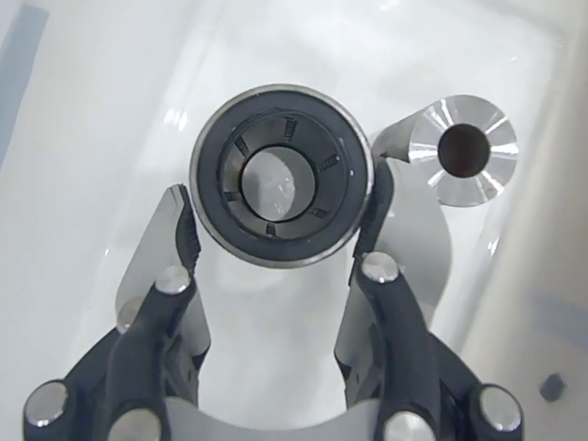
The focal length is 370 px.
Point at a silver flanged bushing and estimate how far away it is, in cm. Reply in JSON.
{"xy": [465, 148], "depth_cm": 12.3}
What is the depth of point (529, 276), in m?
0.151
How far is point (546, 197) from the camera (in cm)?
15.8
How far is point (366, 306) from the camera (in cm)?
8.2
